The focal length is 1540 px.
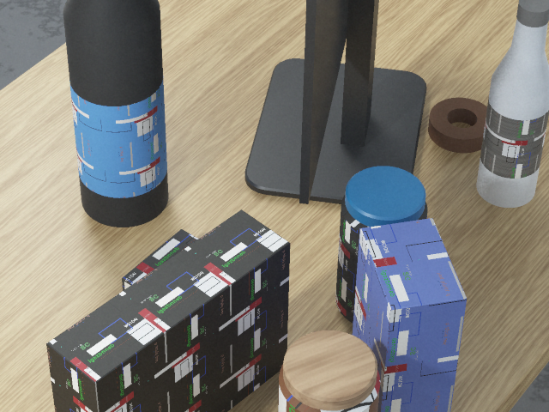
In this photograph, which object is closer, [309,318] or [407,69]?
[309,318]

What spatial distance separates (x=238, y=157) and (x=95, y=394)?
474mm

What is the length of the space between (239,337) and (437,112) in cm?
43.9

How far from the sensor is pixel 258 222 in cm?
130.7

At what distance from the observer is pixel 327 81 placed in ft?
4.543

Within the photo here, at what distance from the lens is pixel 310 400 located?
3.970 ft

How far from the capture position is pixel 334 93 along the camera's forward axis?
1.670m

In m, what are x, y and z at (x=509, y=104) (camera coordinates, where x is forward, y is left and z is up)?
(1.468, -0.224, 0.097)

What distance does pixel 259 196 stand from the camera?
1563mm

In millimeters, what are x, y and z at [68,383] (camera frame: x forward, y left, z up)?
(1213, 162, -140)

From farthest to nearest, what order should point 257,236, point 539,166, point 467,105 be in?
point 467,105
point 539,166
point 257,236

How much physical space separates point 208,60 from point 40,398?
19.99 inches

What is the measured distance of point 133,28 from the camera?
1371 millimetres

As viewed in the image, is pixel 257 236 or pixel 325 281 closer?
pixel 257 236

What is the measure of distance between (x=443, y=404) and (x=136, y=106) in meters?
0.392

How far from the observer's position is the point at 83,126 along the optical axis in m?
1.453

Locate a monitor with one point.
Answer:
[351, 128]

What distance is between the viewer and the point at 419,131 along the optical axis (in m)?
1.634
